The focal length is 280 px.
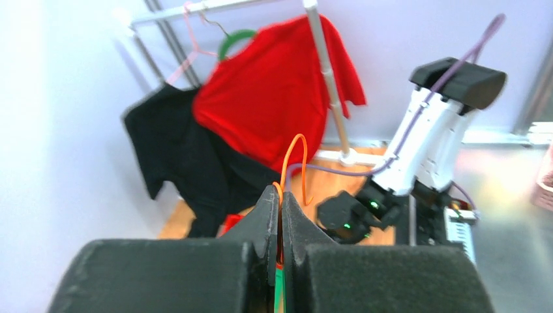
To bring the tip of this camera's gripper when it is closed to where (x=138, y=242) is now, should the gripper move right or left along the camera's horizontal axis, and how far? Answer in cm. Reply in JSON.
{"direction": "left", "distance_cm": 1.7}

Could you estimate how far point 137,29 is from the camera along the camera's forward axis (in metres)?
0.790

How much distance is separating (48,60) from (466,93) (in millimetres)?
805

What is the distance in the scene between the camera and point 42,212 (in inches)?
23.73

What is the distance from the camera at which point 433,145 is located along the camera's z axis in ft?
1.787

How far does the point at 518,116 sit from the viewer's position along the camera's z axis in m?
0.791

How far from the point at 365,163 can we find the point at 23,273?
87.3 centimetres

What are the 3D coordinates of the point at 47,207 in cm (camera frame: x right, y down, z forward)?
(-51.5, 10.6, 61.1)

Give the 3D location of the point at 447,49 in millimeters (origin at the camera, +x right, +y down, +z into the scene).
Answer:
(422, -278, 707)

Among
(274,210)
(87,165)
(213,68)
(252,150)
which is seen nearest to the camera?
(274,210)

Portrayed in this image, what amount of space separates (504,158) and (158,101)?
3.019 ft

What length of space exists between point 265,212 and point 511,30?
819 millimetres

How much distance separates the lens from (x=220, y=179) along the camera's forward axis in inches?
33.33

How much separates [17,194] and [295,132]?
0.682m

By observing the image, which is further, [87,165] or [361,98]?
[361,98]

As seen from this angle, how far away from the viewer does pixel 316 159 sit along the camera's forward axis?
3.103ft

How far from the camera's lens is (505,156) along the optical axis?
30.53 inches

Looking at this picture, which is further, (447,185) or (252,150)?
(252,150)

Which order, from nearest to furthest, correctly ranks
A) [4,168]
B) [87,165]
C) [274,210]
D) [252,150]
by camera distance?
[274,210]
[4,168]
[87,165]
[252,150]

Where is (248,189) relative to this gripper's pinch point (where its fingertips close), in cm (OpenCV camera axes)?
(-10.3, 7.6, 74.1)

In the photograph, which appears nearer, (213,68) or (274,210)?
(274,210)

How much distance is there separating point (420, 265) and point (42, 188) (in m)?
0.780

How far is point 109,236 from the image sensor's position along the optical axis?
29.40 inches

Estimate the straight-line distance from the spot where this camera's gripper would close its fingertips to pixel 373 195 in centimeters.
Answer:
39.2

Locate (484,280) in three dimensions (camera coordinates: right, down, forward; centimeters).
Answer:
(42.9, 25.6, 58.9)

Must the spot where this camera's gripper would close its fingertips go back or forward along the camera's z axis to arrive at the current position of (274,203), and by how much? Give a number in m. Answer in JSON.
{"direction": "back", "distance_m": 0.031}

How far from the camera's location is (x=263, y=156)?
2.934ft
